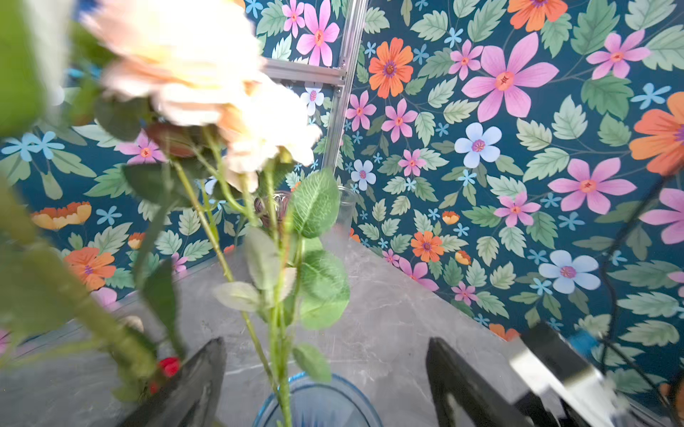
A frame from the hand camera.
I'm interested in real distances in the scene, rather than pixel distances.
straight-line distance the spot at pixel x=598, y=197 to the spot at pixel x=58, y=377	0.911 m.
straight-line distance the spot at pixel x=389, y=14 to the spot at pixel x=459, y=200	0.440 m.
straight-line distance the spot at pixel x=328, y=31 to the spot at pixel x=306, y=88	0.130 m.
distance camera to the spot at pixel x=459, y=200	0.578 m.
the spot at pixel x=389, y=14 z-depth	0.554 m.
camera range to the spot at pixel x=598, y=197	0.428 m.
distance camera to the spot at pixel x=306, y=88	0.595 m.
